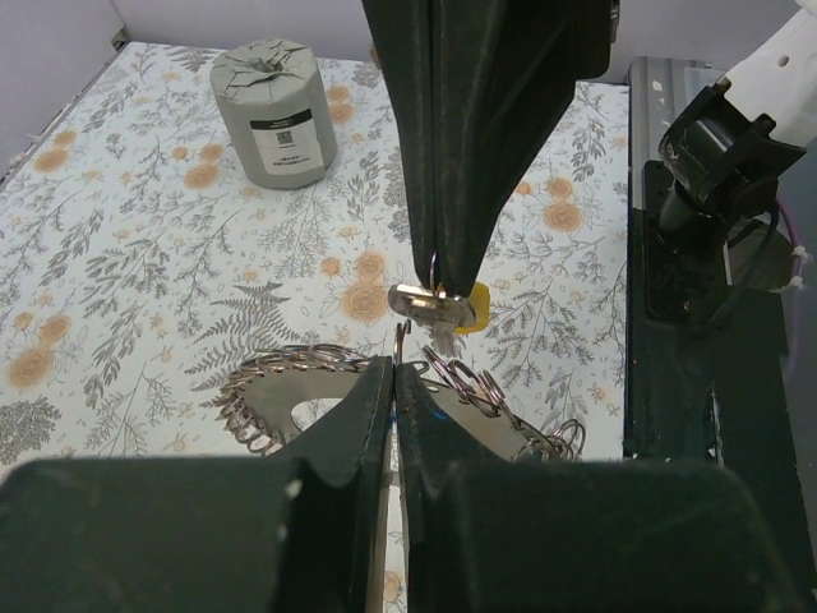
Q: How long is the grey cylinder in actual size? Roughly is fine.
A: Approx. 15cm.
Q: What would you say the width of the grey cylinder is? Roughly is fine.
A: Approx. 10cm.
Q: Which would the camera see as farther away: the grey cylinder or the yellow key?
A: The grey cylinder.
